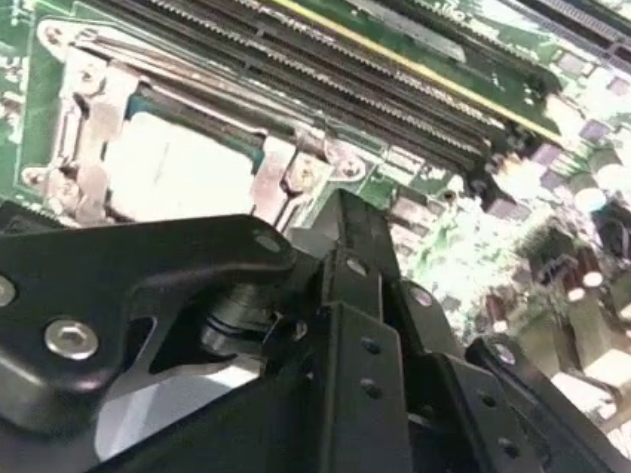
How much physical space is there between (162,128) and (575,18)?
11.5 cm

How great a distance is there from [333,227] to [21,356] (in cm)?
9.0

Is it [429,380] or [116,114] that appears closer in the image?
[429,380]

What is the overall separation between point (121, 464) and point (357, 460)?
27 mm

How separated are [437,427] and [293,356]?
0.088 feet

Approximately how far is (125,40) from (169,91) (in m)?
0.018

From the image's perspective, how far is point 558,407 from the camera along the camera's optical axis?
4.34 inches

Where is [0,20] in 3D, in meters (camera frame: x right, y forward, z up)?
(-0.091, 0.169, 0.062)

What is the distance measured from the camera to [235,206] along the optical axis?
0.636 ft

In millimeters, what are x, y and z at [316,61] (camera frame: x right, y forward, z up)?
(0, 162, 48)

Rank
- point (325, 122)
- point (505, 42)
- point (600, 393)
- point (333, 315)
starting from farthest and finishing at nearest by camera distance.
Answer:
point (600, 393), point (325, 122), point (505, 42), point (333, 315)

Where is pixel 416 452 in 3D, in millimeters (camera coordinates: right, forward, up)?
(15, 87, -32)

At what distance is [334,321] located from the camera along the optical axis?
9.5 centimetres

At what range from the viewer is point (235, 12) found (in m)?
0.157

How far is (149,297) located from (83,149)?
0.375 ft

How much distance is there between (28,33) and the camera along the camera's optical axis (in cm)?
17.0

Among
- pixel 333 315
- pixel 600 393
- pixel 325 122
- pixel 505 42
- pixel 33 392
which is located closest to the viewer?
pixel 33 392

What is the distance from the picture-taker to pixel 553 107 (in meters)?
0.146

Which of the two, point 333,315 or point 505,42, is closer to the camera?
point 333,315

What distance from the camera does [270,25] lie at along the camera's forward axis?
0.158 meters

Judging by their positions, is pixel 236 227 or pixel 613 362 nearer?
pixel 236 227

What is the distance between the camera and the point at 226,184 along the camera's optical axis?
188mm

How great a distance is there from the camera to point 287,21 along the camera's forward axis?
157 mm
